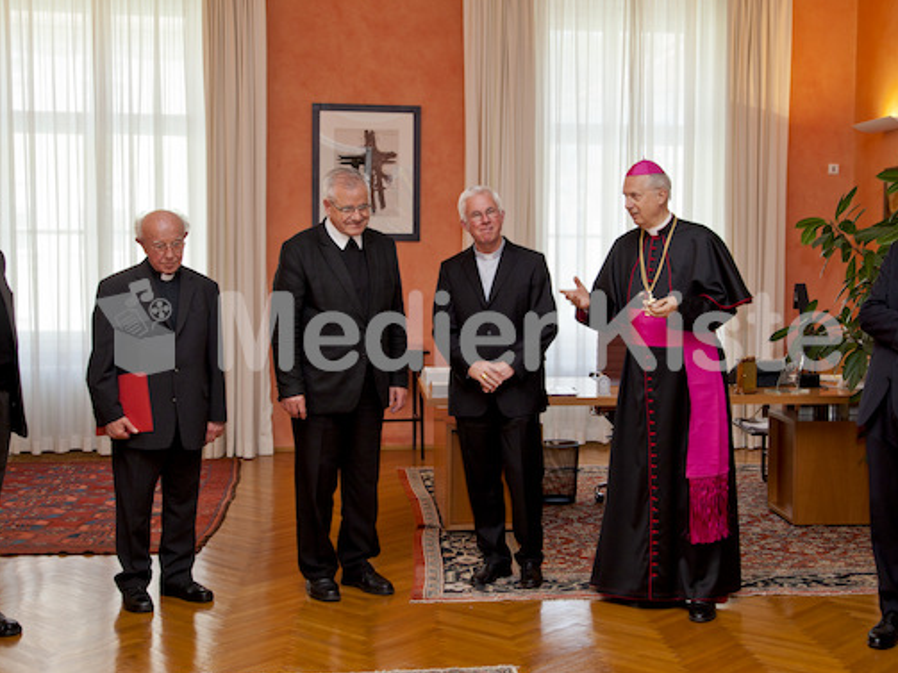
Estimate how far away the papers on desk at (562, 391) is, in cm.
565.6
